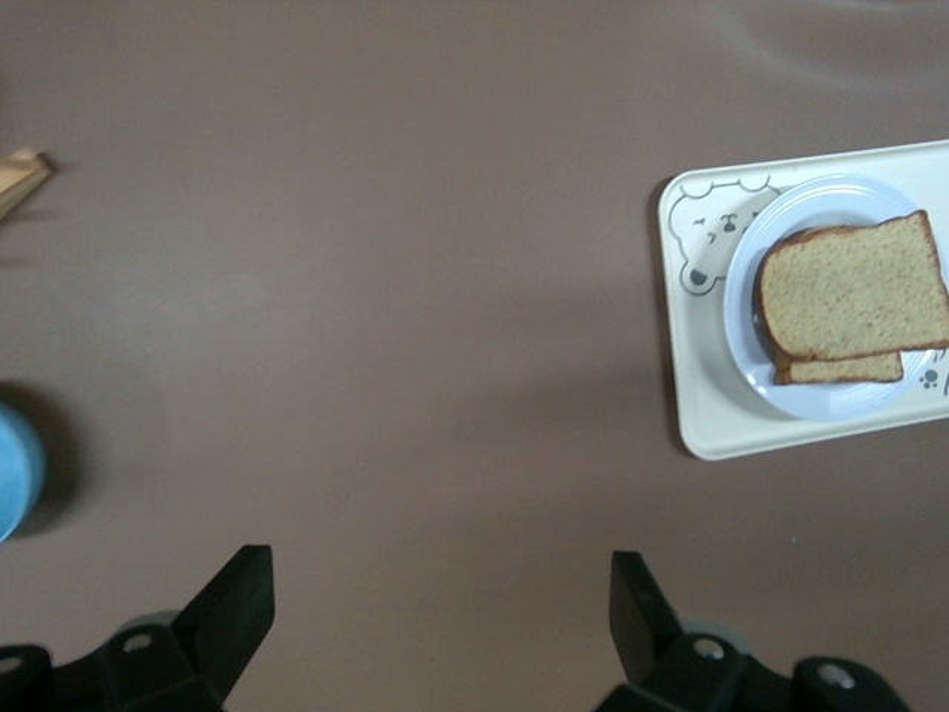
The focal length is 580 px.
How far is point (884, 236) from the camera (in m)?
0.477
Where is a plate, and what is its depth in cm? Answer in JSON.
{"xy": [832, 199], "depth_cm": 50.9}
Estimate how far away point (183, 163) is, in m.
0.470
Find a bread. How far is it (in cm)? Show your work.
Position in the image: (845, 292)
Opposite edges: (841, 227), (863, 355)
Size in pixels = sqrt((863 - 841)**2 + (355 - 227)**2) = 130 px
True size ~ 11.0 cm
Depth = focal length * true size / size in pixels = 580 * 11.0 / 130 = 49.1 cm
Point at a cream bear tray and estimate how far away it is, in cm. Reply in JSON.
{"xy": [706, 206], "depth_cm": 52.9}
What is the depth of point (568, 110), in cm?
50.4
